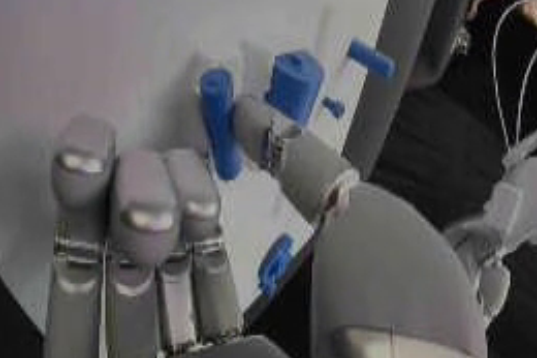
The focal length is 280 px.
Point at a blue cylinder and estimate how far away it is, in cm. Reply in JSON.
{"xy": [215, 85], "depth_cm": 12.2}
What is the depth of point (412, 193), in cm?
138.9
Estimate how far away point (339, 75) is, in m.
0.257
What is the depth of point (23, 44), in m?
0.068
